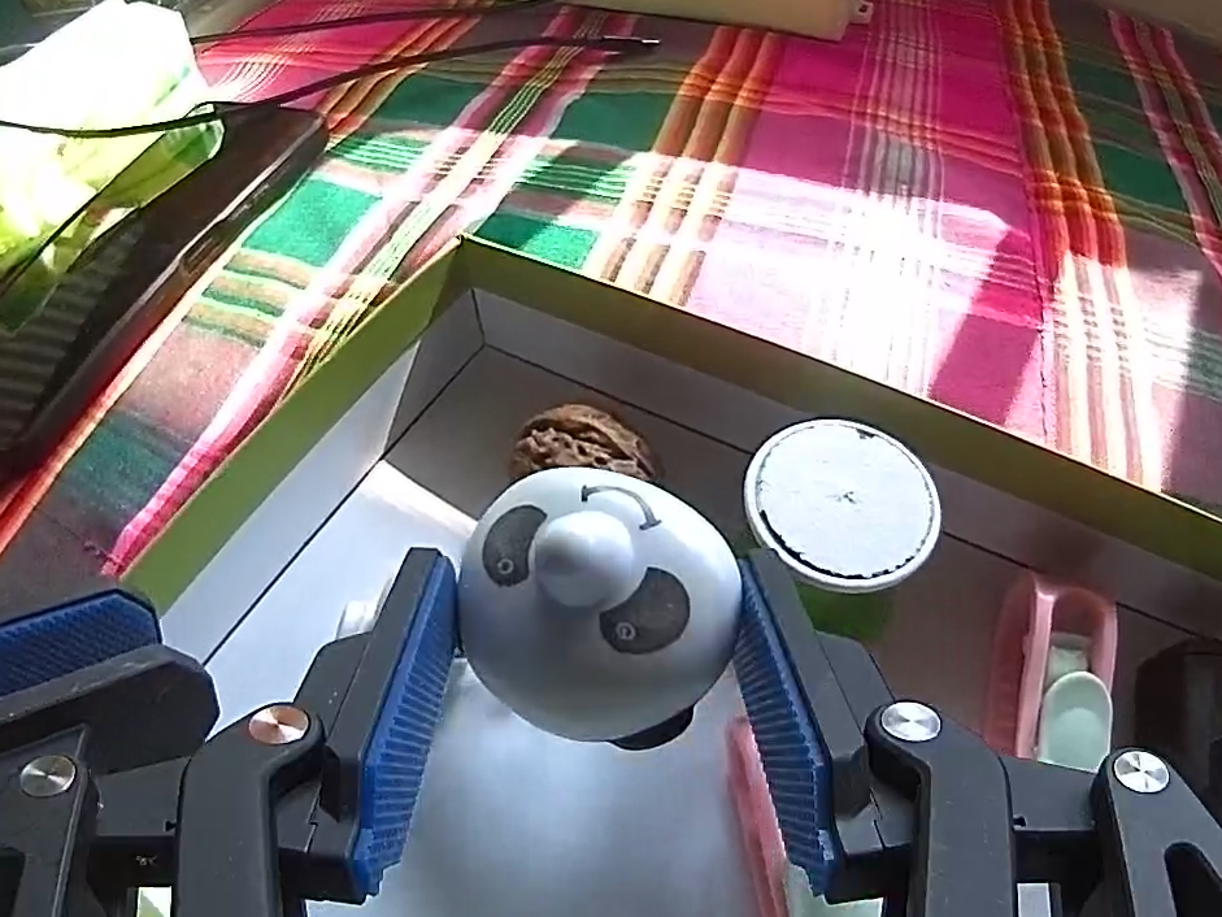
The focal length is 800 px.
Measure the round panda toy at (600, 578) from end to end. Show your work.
Actual size ≈ 4.0 cm
Opposite edges: (576, 738), (617, 475)
Apparent size = √((617 − 576)² + (738 − 475)²) = 266 px
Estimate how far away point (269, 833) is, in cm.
6.2
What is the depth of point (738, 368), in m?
0.154
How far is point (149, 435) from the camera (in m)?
0.192
